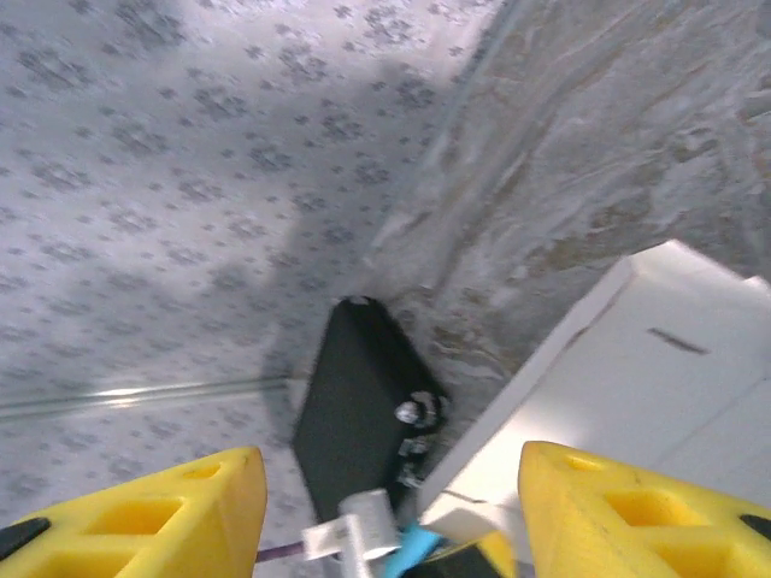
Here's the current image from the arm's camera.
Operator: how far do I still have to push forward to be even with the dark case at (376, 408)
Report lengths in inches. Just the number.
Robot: 13.5
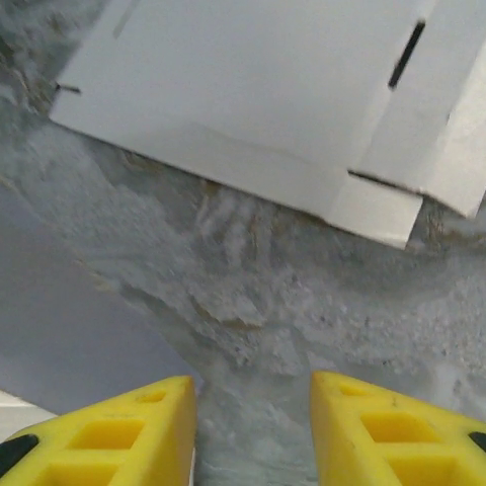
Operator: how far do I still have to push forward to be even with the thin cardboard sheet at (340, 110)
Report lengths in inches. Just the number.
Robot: 5.3
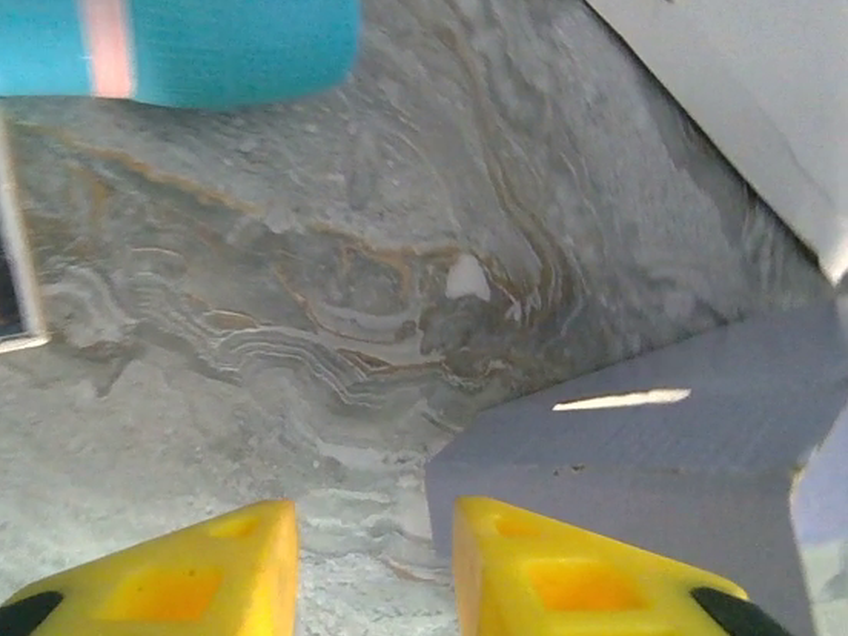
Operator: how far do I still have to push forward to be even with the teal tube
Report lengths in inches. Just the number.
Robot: 3.7
